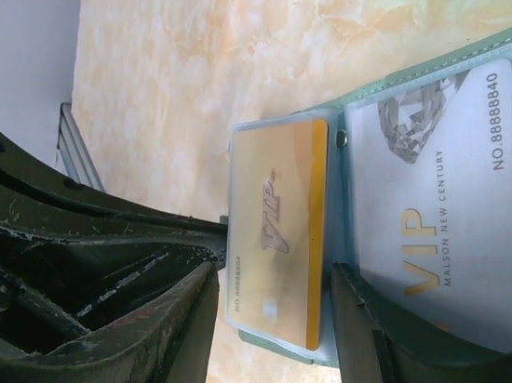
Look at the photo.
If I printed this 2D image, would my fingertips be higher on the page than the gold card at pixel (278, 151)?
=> no
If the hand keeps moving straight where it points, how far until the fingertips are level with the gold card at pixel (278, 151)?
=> 0.042 meters
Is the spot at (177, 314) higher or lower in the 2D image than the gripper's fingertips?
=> lower
